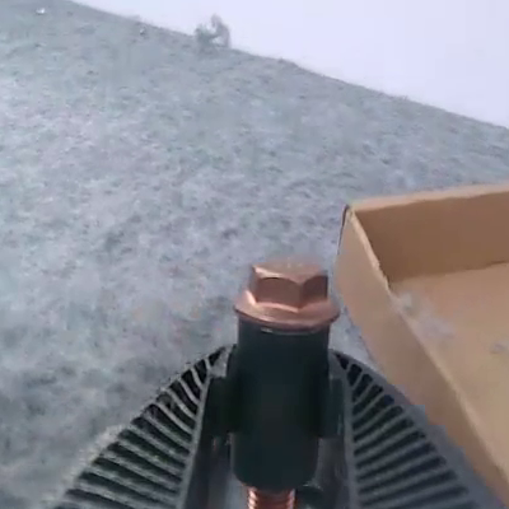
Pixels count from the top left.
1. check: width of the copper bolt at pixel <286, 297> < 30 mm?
Yes.
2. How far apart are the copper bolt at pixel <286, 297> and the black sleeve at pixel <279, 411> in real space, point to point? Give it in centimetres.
2.2 cm.
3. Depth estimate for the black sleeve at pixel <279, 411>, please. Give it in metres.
0.107 m.
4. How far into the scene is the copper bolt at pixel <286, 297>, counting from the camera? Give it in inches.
4.1 in.
